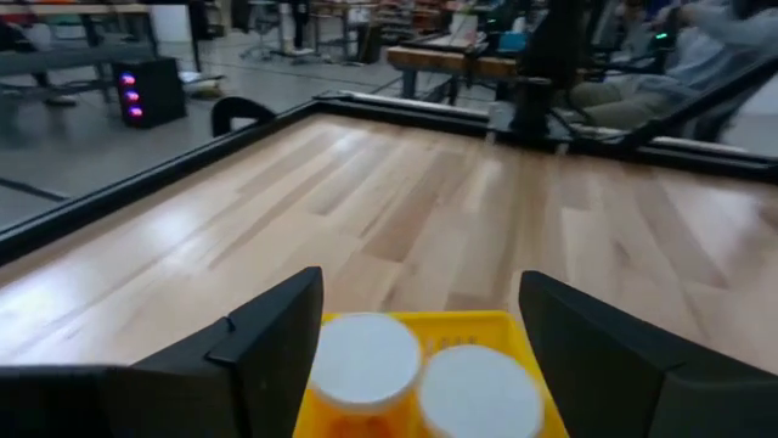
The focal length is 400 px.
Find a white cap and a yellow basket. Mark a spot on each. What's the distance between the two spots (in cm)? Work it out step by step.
White cap: pixel (479, 396), depth ≈ 14.8 cm
Yellow basket: pixel (444, 329), depth ≈ 19.9 cm
Offset across the image ≈ 1.3 cm
Depth offset = 19.9 - 14.8 = 5.1 cm
Total distance = sqrt(offset across the image^2 + depth offset^2) = sqrt(1.3^2 + 5.1^2) = 5.3 cm
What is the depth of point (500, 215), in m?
0.417
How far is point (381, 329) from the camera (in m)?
0.175
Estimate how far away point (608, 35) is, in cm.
198.7
